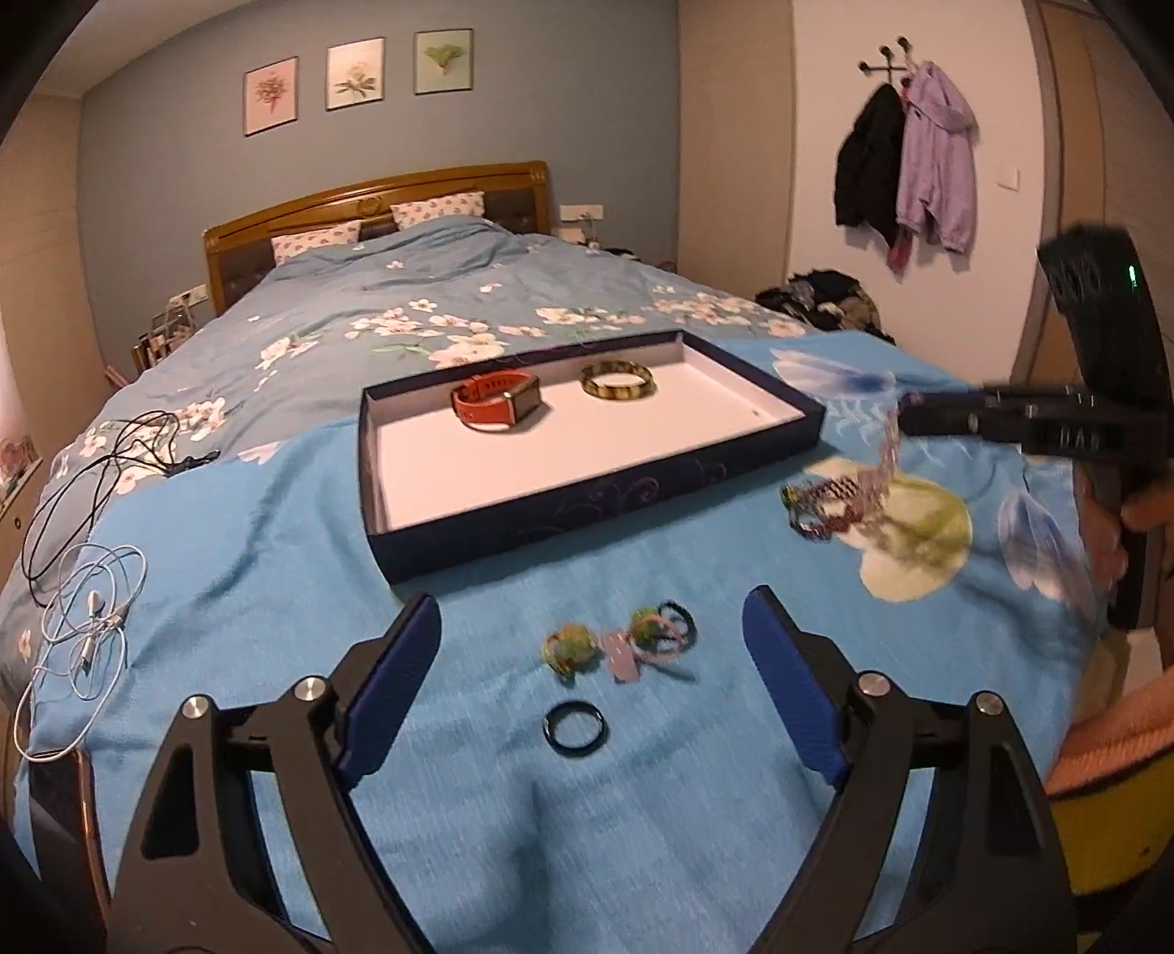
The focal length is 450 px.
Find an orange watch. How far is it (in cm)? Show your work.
Location: (503, 398)
Edges: (452, 406), (540, 393)
Size in pixels = sqrt((540 - 452)**2 + (406 - 393)**2) = 89 px
Physical size ~ 6.6 cm
Distance from the camera = focal length * physical size / size in pixels = 450 * 6.6 / 89 = 33.4 cm
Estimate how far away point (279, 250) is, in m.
1.512
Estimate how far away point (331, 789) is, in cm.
4.5
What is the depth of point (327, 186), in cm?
158.4
